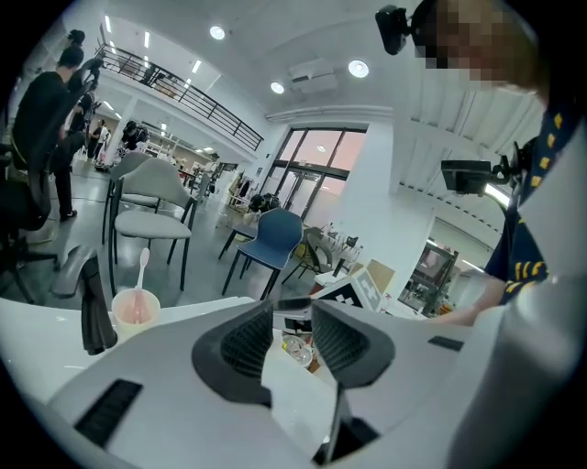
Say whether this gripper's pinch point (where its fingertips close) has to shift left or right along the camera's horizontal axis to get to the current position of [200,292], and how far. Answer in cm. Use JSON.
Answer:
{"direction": "left", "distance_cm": 69.5}

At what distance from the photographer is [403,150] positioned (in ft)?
4.96

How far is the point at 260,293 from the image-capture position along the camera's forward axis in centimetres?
124.1

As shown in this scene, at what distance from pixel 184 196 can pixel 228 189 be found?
15.264 ft

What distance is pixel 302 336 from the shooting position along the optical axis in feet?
3.13

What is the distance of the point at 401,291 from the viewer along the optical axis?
2.48 metres

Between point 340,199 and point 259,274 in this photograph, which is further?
point 340,199

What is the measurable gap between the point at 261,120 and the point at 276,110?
790 mm

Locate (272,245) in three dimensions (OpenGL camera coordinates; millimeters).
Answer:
(-190, -117, -1289)

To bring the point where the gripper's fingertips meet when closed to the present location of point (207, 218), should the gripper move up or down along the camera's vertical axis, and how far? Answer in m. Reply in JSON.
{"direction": "up", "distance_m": 0.380}

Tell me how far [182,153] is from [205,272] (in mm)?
5202

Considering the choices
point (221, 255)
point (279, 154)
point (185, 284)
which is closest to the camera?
point (185, 284)

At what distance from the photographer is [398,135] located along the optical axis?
51.41 inches

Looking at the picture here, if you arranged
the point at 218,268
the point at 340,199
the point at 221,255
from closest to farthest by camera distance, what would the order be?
the point at 218,268
the point at 221,255
the point at 340,199

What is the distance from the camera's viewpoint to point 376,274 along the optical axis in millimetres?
2791

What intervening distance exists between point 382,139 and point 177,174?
450.3 cm

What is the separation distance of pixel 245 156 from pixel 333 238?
509.0 cm

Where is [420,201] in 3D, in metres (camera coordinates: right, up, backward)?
(2.908, 0.723, -2.467)

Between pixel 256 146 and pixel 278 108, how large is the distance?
192.0 cm

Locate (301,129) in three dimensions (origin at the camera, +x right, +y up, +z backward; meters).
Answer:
(0.338, 4.271, -4.895)

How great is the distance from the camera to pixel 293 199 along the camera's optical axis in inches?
186.24

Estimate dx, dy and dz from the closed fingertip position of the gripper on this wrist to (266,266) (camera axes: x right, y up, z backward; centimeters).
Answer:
(-20.0, -18.2, -86.6)

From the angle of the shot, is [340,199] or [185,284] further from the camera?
[340,199]

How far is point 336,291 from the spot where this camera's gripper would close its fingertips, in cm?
7.5

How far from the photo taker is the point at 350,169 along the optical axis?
3.77 meters

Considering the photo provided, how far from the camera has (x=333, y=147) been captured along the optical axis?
13.560ft

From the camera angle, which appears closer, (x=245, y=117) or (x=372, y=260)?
(x=372, y=260)
